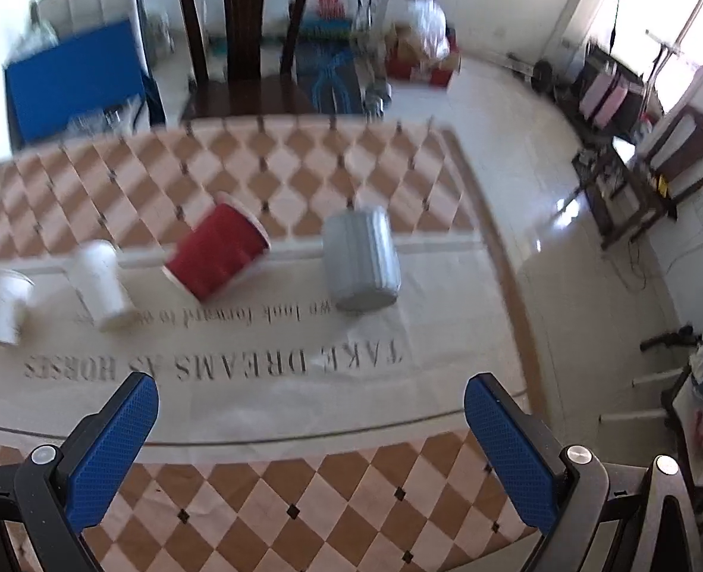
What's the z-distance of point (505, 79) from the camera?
Estimated at 89.9 in.
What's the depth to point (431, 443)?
Around 16.1 in.
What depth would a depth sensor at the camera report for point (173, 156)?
19.9 in or so.
